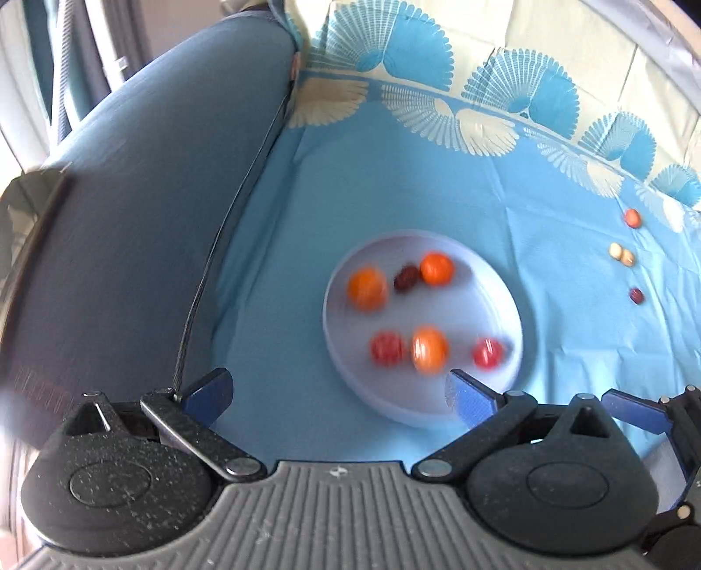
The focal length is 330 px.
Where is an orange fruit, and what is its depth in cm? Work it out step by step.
Pixel: (366, 290)
Endpoints: (367, 266), (367, 311)
Size in the image = 311 - 266 = 45 px
Actual size ≈ 4.1 cm
Distance = focal length * actual size / size in the image = 330 * 4.1 / 45 = 30.1 cm
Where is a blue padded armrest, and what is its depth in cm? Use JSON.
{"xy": [161, 159], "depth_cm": 21.5}
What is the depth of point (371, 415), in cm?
25.6
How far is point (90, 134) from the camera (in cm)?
18.8
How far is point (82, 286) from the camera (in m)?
0.15
